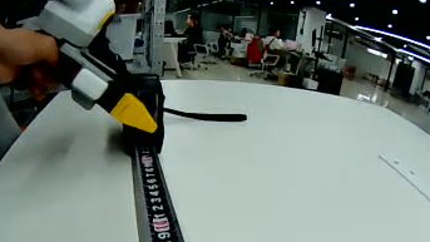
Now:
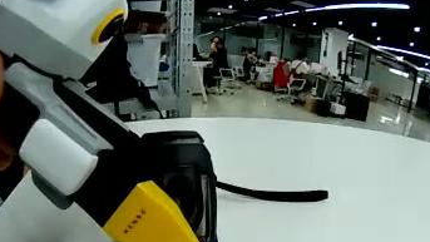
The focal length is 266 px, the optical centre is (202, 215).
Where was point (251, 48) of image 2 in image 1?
[227, 24]
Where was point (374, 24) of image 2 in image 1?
[351, 5]
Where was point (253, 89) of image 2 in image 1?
[228, 65]
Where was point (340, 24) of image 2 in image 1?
[318, 4]
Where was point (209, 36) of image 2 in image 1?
[186, 13]
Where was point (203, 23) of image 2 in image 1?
[180, 0]
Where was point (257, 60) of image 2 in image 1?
[233, 37]
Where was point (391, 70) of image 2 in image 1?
[369, 50]
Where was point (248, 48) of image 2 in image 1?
[224, 24]
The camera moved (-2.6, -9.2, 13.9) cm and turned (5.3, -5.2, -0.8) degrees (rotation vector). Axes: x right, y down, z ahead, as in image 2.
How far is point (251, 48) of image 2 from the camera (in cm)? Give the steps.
Same point in image 1: (227, 24)
Lens distortion: too large to triangulate
Depth by eye: about 520.4 cm
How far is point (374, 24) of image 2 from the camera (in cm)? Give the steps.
Same point in image 1: (351, 5)
Lens distortion: too large to triangulate
Depth by eye: about 385.8 cm
